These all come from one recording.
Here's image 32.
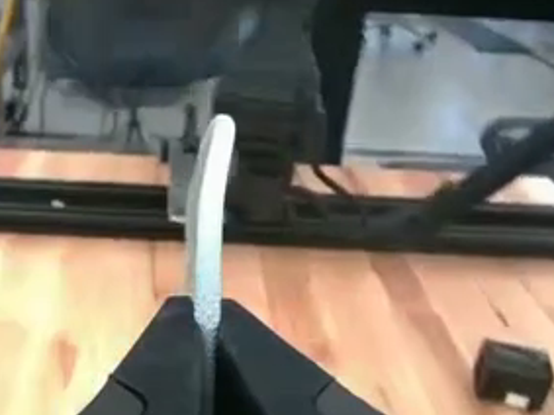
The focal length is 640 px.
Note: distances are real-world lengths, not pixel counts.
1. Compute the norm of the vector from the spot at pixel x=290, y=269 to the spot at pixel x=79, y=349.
19.9 cm
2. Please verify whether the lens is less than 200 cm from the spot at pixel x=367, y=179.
yep
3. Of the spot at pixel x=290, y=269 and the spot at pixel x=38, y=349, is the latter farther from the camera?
nope
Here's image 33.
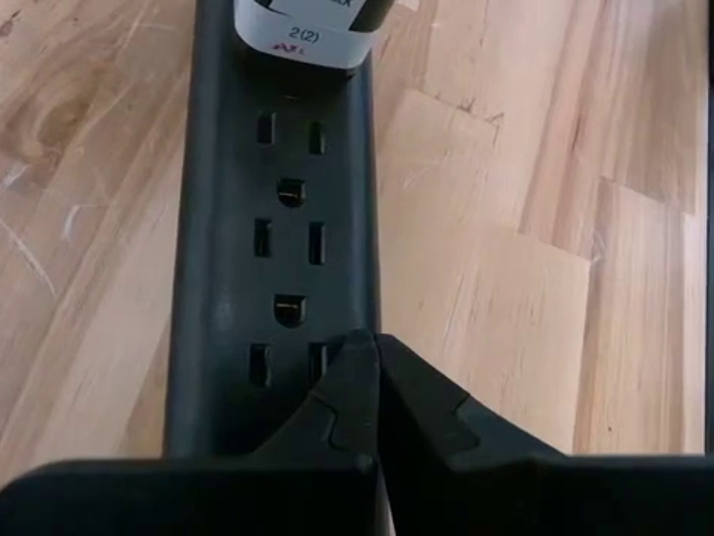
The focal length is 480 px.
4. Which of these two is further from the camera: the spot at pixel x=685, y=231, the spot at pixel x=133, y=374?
the spot at pixel x=685, y=231
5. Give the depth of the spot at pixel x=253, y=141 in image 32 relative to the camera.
54.3 cm
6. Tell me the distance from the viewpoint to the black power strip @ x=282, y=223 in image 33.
11.6 cm
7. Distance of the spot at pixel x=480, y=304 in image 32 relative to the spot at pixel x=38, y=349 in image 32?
35.0 cm
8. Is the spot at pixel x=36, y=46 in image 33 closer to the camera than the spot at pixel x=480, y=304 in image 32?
yep
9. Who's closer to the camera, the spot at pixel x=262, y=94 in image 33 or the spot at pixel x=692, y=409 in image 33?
the spot at pixel x=262, y=94 in image 33
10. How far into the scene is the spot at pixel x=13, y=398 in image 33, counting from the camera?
11.4 cm
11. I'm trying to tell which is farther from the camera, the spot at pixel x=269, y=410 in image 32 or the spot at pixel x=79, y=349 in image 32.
the spot at pixel x=79, y=349 in image 32
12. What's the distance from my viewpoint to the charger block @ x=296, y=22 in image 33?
11.4 cm
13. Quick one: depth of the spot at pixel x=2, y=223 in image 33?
12.3 cm
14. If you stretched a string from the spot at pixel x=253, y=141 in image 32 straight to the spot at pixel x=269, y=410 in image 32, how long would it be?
48.0 cm
